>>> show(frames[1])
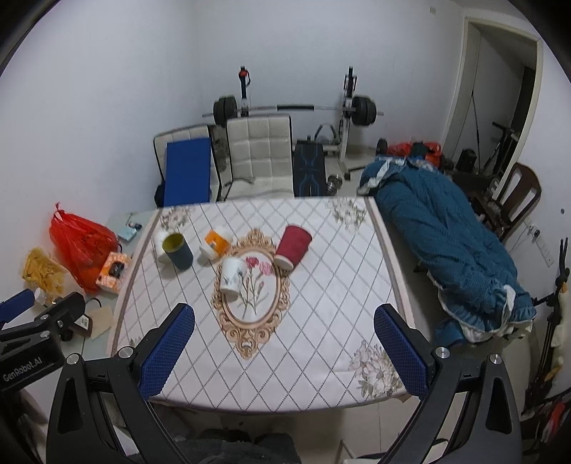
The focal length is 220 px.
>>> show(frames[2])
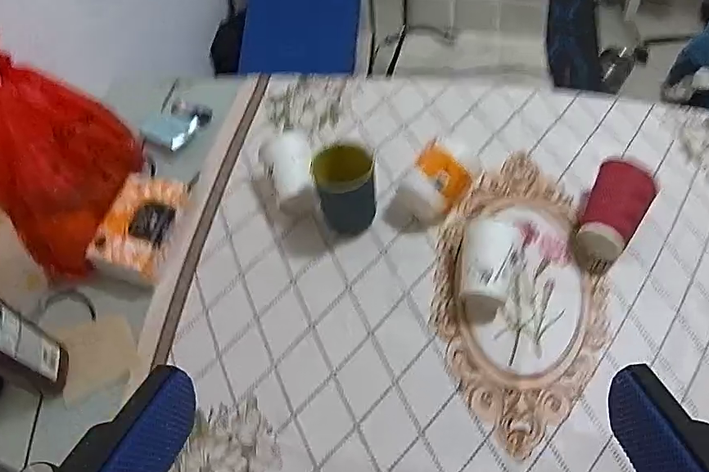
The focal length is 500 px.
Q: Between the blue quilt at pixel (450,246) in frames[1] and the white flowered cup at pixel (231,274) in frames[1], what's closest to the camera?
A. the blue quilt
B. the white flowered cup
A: B
